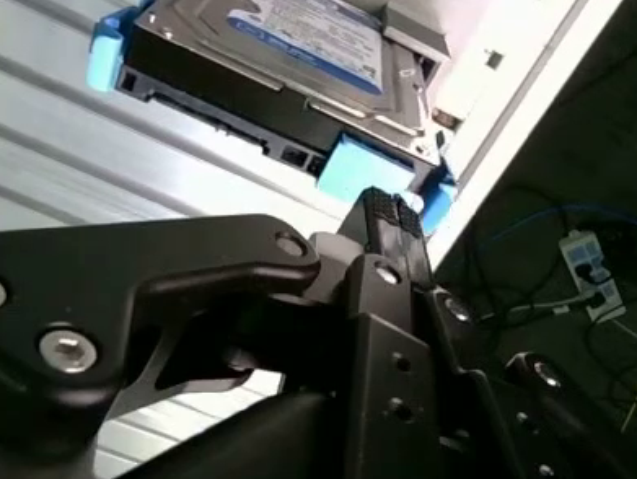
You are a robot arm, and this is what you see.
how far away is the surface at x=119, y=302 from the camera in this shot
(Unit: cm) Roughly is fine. around 8cm
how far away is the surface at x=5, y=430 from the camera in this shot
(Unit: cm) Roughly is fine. around 7cm
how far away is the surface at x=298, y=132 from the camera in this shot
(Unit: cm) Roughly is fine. around 20cm
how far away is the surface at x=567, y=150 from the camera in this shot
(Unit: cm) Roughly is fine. around 123cm
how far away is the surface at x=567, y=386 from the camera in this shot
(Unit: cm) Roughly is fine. around 12cm
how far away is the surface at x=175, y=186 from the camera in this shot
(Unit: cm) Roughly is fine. around 39cm
